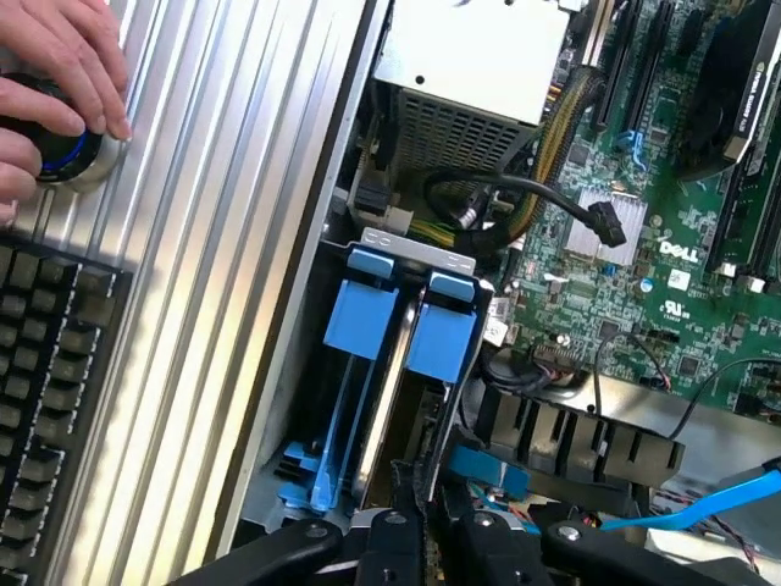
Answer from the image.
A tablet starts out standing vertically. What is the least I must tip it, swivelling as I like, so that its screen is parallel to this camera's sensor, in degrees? 88 deg
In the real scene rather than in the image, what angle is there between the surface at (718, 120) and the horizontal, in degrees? 83 deg
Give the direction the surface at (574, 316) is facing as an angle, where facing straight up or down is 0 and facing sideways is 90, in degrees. 1 deg
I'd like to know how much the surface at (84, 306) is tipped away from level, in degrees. 18 deg
